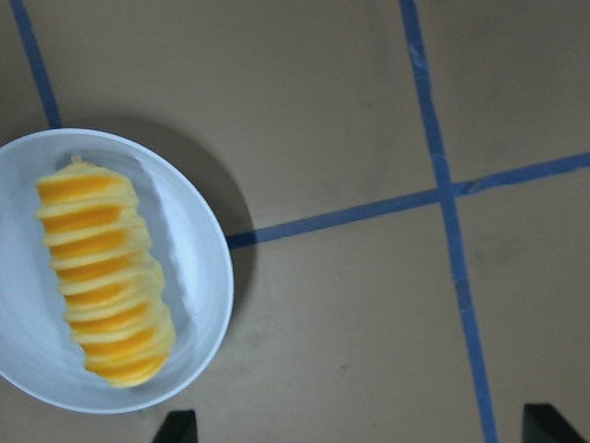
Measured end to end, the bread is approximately 0.156 m.
